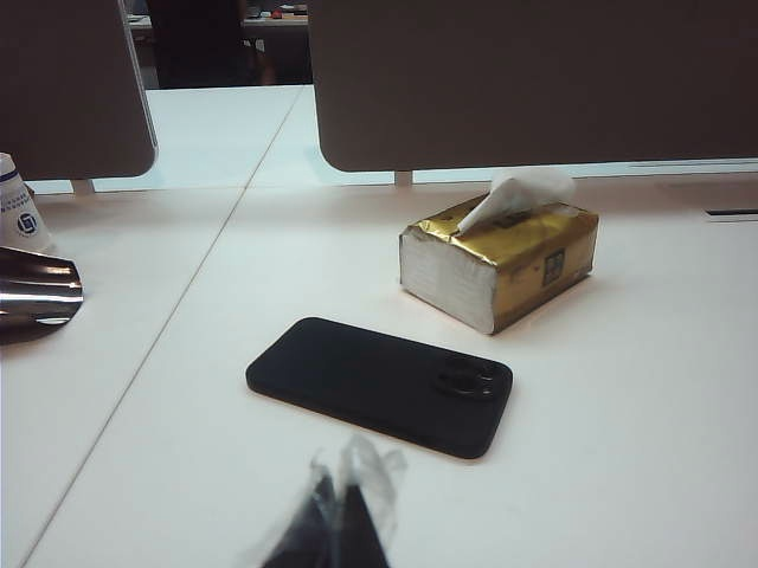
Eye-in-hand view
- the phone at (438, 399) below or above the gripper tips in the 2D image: above
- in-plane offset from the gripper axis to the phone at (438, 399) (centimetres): right: 4, down: 14
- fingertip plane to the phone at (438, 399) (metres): 0.18
